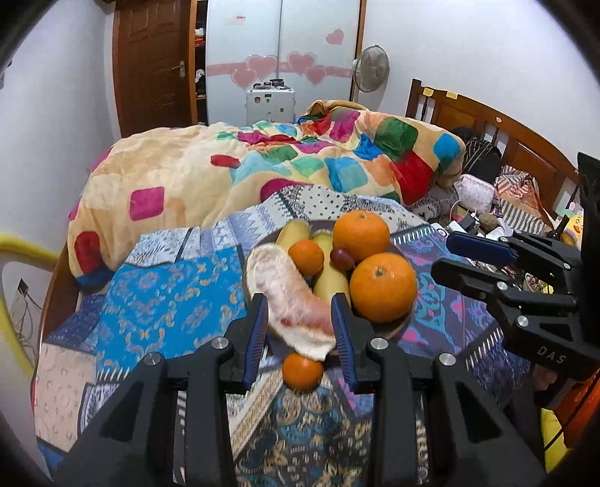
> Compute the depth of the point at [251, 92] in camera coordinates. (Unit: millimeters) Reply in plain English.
From where the picture was taken, the point at [251, 92] is about 1362 millimeters away.
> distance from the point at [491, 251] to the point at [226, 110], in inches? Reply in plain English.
A string stretched from the point at [491, 251] to the point at [226, 110] would measure 79.2 inches.
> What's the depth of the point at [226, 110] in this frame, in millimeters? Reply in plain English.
The point at [226, 110] has a depth from the camera of 1631 millimeters.
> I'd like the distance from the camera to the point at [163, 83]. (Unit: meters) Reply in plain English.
Relative to the camera, the point at [163, 83] sits at a depth of 1.603 meters.
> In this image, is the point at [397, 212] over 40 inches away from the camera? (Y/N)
N
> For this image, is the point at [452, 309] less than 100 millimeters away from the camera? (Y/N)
N
